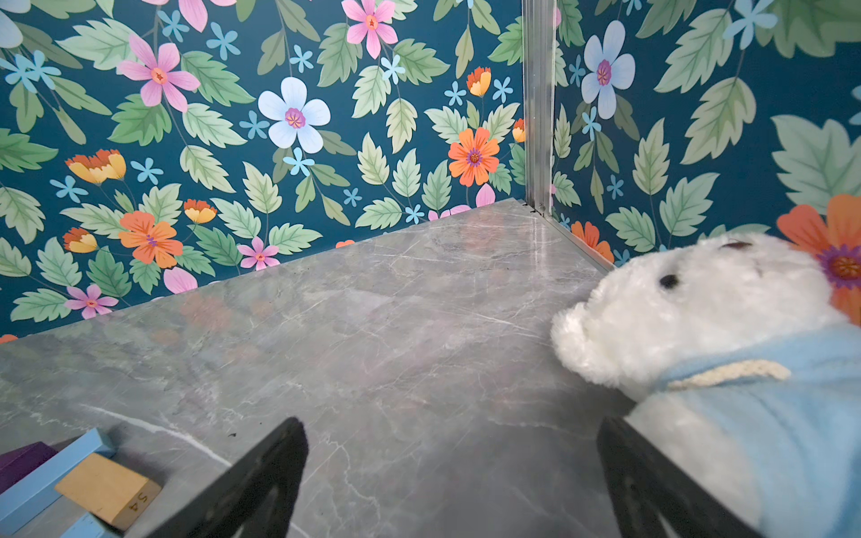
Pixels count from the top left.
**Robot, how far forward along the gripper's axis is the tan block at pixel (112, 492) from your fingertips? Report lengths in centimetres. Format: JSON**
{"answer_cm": 6.0}

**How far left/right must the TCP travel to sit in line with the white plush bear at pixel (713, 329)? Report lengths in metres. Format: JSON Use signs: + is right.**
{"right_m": 0.127}

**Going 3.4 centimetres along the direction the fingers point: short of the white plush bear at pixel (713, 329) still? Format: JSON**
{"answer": true}

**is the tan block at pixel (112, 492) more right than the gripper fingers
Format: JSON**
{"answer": false}

